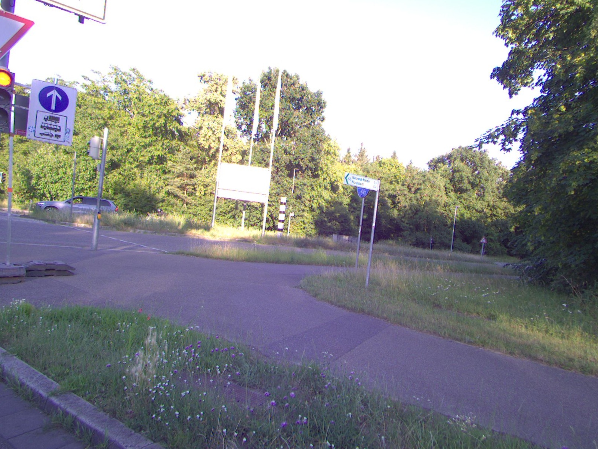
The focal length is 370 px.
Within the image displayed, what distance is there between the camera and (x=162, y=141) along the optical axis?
50.2 m

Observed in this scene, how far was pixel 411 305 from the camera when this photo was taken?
732cm

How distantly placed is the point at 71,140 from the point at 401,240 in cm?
6022

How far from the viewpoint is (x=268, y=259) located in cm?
1328

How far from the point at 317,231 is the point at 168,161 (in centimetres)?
2184

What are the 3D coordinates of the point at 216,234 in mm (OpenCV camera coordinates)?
(-4845, 560, 21918)

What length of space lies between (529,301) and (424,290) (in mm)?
2522

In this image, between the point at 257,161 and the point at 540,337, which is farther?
the point at 257,161

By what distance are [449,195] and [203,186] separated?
4794 cm

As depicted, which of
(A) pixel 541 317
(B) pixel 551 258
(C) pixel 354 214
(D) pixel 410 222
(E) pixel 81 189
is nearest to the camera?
(A) pixel 541 317

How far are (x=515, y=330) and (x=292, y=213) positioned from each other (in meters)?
41.6

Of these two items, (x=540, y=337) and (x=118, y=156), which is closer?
(x=540, y=337)

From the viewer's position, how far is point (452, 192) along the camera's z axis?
233ft

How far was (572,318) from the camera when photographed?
738 centimetres

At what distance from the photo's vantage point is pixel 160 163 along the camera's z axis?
49251mm

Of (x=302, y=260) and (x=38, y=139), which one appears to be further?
(x=302, y=260)

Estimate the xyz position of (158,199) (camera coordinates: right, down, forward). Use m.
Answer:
(-15.75, -2.64, 41.95)

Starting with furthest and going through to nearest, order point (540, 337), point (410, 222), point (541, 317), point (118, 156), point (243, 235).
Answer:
point (410, 222) > point (118, 156) > point (243, 235) > point (541, 317) > point (540, 337)

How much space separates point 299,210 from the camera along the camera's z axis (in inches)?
1954

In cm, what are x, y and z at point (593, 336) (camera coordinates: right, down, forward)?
(500, 183, 607)

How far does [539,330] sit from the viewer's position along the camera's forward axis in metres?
6.23

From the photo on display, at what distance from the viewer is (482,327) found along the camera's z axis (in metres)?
6.07

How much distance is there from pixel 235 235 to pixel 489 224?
64.2 m
